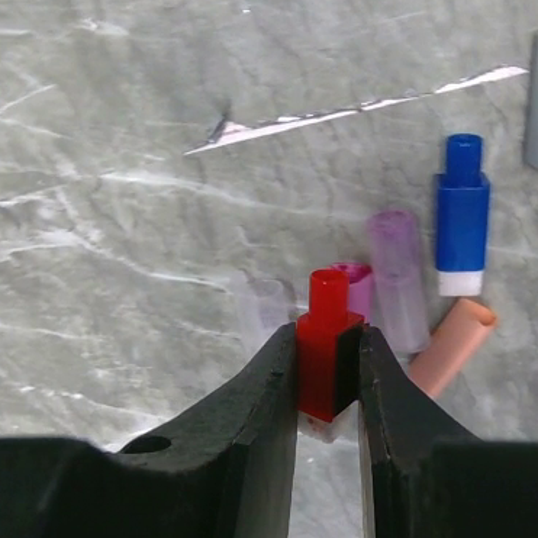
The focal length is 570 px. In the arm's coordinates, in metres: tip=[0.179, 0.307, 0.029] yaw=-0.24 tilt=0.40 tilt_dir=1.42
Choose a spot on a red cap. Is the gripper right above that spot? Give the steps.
Red cap: pixel (327, 340)
Going straight down, the gripper lands at: (328, 338)
Error right in the picture: about 0.002 m
Error up in the picture: about 0.011 m
Picture right, in the arm's axes = (cos(yaw), sin(yaw)) = (cos(-0.24), sin(-0.24)) = (0.971, -0.238)
Picture up, in the arm's axes = (-sin(yaw), cos(yaw)) = (0.238, 0.971)
Move = error right * picture right + error up * picture up = 0.002 * (0.971, -0.238) + 0.011 * (0.238, 0.971) = (0.005, 0.010) m
New position = tip + move = (0.179, 0.307) + (0.005, 0.010) = (0.184, 0.317) m
Distance to move = sqrt(0.005^2 + 0.010^2) = 0.011 m
Lined up (within 0.02 m)? 0.011 < 0.02, so yes
